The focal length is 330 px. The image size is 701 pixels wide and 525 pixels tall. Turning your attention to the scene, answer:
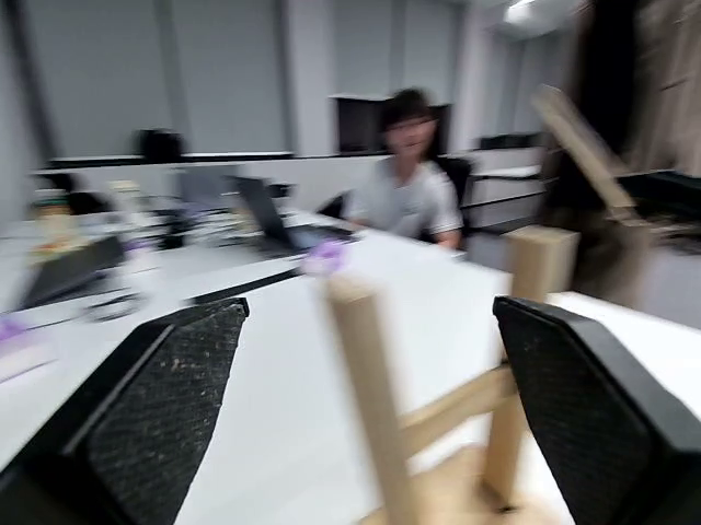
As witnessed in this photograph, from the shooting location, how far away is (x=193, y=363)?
0.232 feet

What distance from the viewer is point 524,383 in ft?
0.27

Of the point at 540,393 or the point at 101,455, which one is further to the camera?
the point at 540,393

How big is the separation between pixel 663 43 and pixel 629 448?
1256 mm

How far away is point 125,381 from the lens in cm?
5.4

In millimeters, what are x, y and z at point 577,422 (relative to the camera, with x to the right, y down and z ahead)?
(40, 26, 61)

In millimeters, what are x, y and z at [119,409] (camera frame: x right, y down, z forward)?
(-37, 19, 50)

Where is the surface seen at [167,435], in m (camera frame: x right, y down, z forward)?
(-0.036, 0.028, 0.062)

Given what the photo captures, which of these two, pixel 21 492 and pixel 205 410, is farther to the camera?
pixel 205 410

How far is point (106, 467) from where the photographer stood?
4.7 cm

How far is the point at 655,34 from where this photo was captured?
32.68 inches

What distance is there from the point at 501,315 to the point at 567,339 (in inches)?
1.29

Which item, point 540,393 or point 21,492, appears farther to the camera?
point 540,393

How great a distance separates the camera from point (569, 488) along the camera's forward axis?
0.07 meters

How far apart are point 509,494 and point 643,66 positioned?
114.4 cm

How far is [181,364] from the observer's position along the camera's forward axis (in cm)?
6.7

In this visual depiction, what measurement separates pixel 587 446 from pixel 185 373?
0.08 meters

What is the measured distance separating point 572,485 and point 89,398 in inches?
3.37

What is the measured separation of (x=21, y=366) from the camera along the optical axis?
1.510ft

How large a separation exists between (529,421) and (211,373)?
0.08 meters

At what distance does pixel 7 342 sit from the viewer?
1.462 feet
